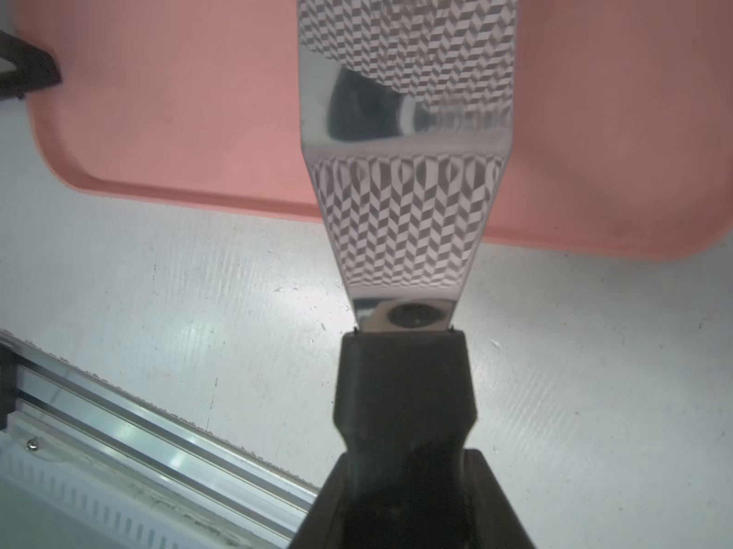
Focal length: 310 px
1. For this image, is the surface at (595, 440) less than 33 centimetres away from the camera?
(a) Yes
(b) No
a
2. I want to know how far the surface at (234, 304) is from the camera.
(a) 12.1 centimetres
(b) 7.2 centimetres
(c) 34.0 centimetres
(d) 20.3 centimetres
d
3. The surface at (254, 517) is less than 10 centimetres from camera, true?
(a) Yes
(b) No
b
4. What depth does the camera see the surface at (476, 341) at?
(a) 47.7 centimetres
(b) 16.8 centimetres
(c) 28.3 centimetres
b
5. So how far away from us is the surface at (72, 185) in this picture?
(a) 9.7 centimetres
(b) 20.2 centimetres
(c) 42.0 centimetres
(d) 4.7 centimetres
b
